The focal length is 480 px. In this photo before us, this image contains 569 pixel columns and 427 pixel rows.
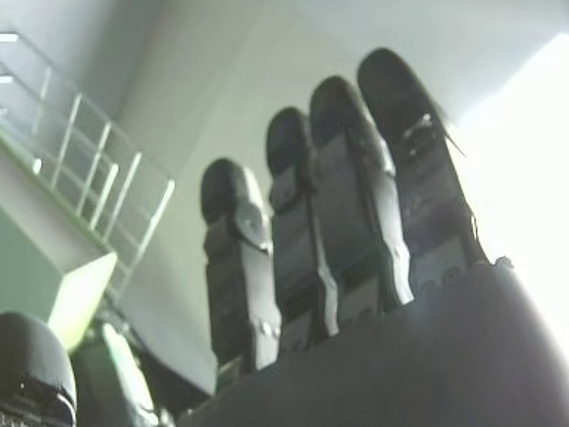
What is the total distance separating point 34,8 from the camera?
0.329 m

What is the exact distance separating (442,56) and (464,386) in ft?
1.237

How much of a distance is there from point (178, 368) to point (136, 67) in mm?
345

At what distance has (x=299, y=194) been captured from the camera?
0.368 ft

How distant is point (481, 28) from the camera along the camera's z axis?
380 millimetres

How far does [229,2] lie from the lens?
1.400ft

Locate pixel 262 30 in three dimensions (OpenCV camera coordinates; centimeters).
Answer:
(-1.9, -15.6, 42.7)

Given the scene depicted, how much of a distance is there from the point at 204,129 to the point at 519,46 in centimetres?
27.8

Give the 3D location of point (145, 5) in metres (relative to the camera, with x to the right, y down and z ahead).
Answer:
(-0.113, -0.169, 0.410)

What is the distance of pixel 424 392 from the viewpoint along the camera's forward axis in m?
0.064

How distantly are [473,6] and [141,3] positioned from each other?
10.28 inches

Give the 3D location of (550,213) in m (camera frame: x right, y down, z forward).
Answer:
(0.225, 0.000, 0.403)

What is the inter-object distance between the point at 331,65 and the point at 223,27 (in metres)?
0.100

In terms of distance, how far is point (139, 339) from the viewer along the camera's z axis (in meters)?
0.585

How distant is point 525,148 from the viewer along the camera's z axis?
394mm

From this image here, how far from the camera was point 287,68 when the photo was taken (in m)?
0.432

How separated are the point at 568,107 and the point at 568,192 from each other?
0.069m

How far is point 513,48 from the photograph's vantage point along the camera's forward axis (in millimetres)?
377
